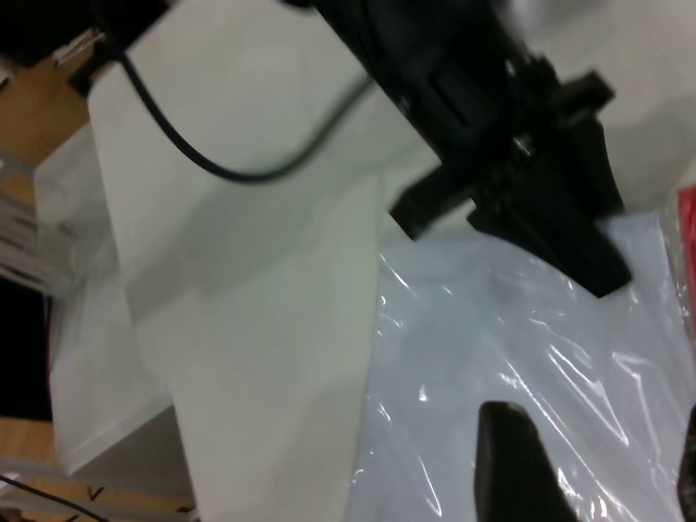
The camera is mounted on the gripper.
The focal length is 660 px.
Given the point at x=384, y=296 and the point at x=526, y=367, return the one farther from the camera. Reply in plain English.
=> Comparing the point at x=384, y=296 with the point at x=526, y=367, the object at greater depth is the point at x=384, y=296.
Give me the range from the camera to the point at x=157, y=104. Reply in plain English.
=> From where the picture was taken, the point at x=157, y=104 is about 70.8 cm away.
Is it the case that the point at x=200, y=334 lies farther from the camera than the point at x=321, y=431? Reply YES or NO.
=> YES
